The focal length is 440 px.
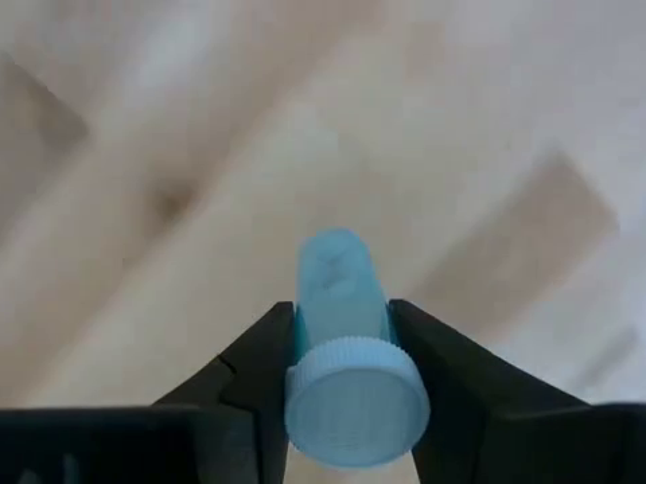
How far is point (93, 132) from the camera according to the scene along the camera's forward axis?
15.9 centimetres

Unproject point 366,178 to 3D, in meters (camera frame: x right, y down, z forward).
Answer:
(0.017, -0.025, 0.175)

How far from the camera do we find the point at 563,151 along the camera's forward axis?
0.595ft

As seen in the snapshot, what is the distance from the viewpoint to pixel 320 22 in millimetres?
160

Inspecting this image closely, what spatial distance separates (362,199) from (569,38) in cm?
10.0

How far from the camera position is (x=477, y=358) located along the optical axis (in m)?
0.07

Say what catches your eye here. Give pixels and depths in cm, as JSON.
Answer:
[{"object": "pale blue bottle", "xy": [334, 289], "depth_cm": 10.6}, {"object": "cap", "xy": [357, 404], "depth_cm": 7.3}]

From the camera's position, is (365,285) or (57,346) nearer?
(365,285)

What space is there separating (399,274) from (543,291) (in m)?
0.07

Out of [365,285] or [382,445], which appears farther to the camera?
[365,285]

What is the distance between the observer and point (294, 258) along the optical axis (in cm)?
18.0

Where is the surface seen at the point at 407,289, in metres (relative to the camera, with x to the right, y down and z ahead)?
(0.036, 0.021, 0.188)

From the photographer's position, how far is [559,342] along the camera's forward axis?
7.91 inches

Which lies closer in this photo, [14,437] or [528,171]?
[14,437]

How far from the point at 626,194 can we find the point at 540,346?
7.4 centimetres

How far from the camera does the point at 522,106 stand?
6.91 inches

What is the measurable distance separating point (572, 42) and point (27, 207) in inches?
8.67

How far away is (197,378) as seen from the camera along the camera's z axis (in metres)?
0.07
